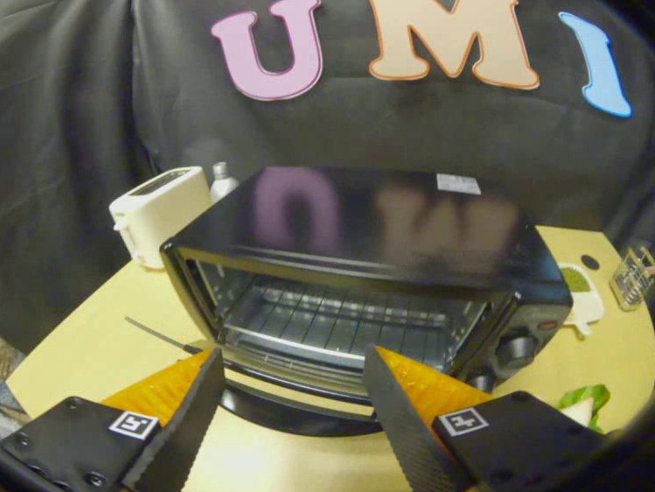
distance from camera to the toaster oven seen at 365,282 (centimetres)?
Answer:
Close to 18.4 centimeters.
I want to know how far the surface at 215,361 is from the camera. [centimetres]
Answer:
Depth: 12.6 centimeters.
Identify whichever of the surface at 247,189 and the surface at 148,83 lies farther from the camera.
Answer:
That would be the surface at 148,83.
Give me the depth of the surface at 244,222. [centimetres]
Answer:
24.8 centimeters or so.
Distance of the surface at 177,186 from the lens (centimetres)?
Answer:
Depth: 48.4 centimeters.
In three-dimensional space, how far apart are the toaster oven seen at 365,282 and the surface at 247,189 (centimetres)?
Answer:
Around 20.2 centimeters.
